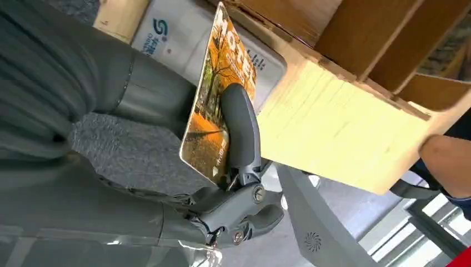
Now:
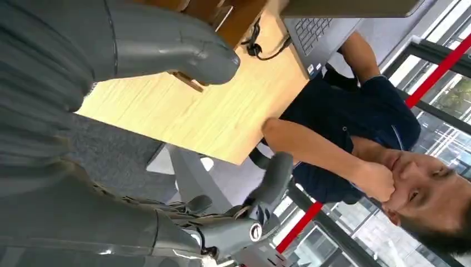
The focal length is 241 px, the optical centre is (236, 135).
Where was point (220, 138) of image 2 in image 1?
[369, 164]
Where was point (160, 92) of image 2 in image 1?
[316, 114]
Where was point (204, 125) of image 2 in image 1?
[354, 149]
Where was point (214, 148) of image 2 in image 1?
[360, 176]
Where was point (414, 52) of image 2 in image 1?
out of view
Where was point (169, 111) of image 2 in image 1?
[321, 135]
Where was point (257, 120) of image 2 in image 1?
[418, 139]
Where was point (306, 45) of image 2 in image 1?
out of view
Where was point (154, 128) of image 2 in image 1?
[303, 155]
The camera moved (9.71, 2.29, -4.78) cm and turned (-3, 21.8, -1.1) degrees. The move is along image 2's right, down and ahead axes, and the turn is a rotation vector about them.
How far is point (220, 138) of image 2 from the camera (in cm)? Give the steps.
Same point in image 1: (369, 164)
Lens distortion: small
With the camera's turn undone = (369, 164) rotated by (3, -21.8, 1.1) degrees = (265, 150)
Disparity in x = 265 - 220 = 45 px
Pixels from centre = 265 - 236 = 29 px
Depth = (focal length * move right - pixels from centre * move ahead) / disparity = (241 * 9.71 - 29 * (-4.78)) / 45 = (2340.11 - (-138.62)) / 45 = 2478.73 / 45 = 55.1 cm
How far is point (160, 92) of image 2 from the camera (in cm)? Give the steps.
Same point in image 1: (316, 114)
Lens distortion: small
With the camera's turn undone = (316, 114) rotated by (3, -21.8, 1.1) degrees = (222, 103)
Disparity in x = 222 - 160 = 62 px
Pixels from centre = 222 - 236 = -14 px
Depth = (focal length * move right - pixels from centre * move ahead) / disparity = (241 * 9.71 - (-14) * (-4.78)) / 62 = (2340.11 - 66.92) / 62 = 2273.19 / 62 = 36.7 cm
